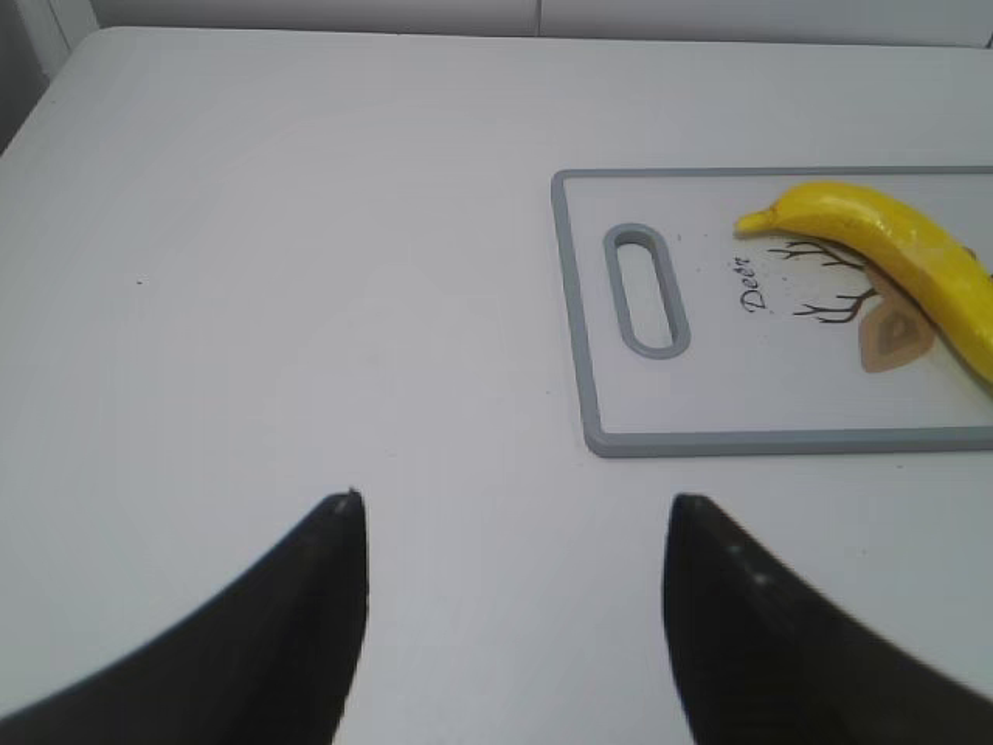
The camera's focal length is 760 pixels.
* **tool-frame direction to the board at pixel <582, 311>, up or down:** Down
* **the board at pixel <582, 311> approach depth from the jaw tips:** 32 centimeters
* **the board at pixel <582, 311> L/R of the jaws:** Right
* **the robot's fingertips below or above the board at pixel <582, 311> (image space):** Below
